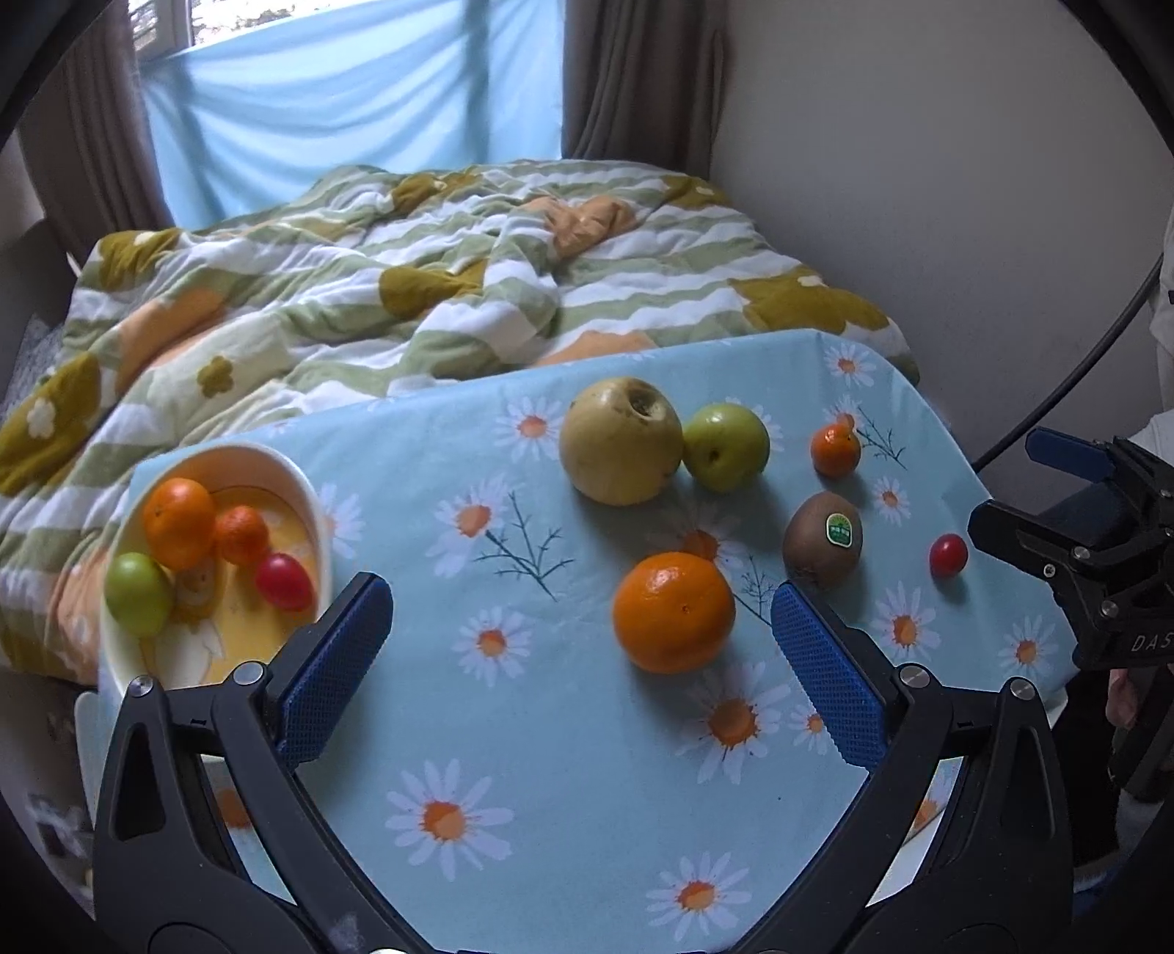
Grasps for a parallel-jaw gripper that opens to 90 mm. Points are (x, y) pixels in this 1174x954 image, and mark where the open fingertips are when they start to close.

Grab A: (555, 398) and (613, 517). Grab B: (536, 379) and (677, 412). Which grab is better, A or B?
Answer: A

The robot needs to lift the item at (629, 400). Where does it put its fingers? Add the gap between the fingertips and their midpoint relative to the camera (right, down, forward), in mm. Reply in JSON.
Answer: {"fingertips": [[542, 431], [698, 464]], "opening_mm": 90, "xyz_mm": [20, -1, 253]}

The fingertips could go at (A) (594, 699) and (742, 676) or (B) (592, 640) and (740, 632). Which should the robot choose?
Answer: B

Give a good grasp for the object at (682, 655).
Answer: [[610, 568], [726, 670]]

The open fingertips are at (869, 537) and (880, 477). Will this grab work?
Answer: No

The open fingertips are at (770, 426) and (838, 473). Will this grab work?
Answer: No

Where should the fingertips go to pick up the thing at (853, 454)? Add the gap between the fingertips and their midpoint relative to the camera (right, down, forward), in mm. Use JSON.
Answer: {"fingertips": [[795, 435], [861, 484]], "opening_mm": 61, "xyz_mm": [172, 8, 286]}

